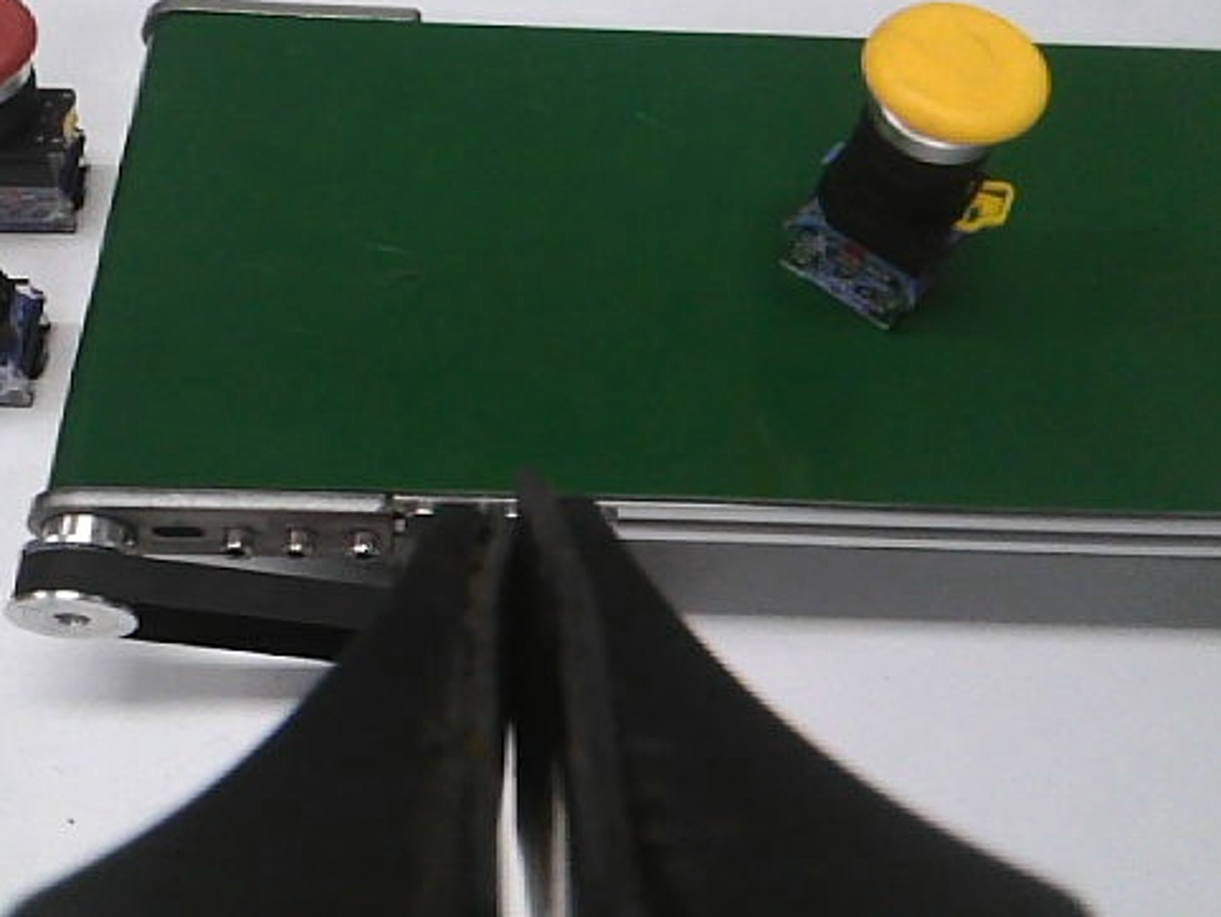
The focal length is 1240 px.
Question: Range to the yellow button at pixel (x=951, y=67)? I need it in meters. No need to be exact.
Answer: about 0.27 meters

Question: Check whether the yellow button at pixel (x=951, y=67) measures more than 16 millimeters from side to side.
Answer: yes

